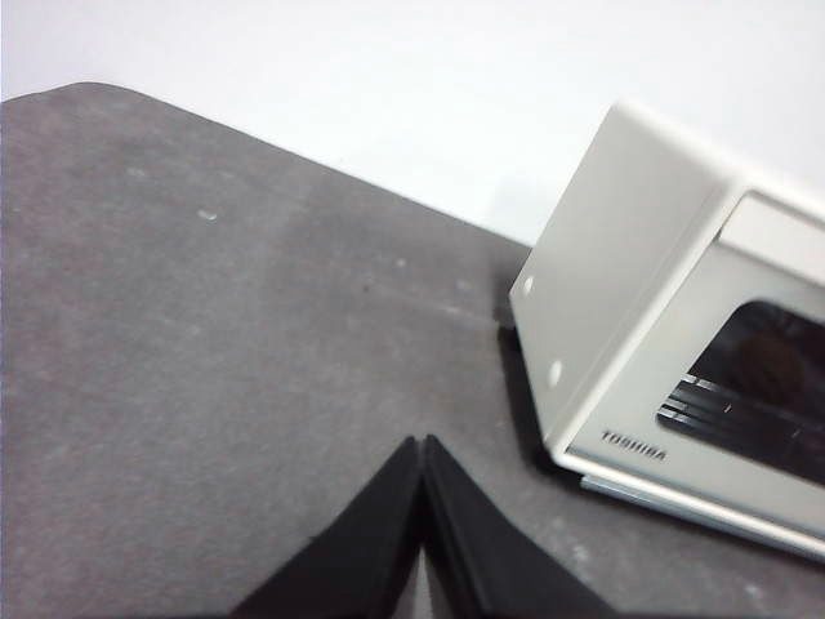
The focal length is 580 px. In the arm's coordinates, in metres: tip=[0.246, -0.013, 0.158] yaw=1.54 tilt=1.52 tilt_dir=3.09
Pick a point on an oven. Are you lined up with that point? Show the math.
Oven: pixel (670, 324)
Spot straight below the gripper: below the picture
Offset right in the picture ≈ 0.133 m
Offset up in the picture ≈ 0.167 m
Picture right, in the arm's axes = (cos(yaw), sin(yaw)) = (cos(1.54), sin(1.54)) = (0.031, 1.000)
Picture up, in the arm's axes = (-sin(yaw), cos(yaw)) = (-1.000, 0.031)
Move = offset right × picture right + offset up × picture up = 0.133 × (0.031, 1.000) + 0.167 × (-1.000, 0.031) = (-0.163, 0.138) m
Target = tip + move = (0.246, -0.013) + (-0.163, 0.138) = (0.083, 0.125) m
Length of the move = √((-0.163)² + 0.138²) = 0.214 m
Lined up (within 0.02 m)? 0.214 ≥ 0.02, so no
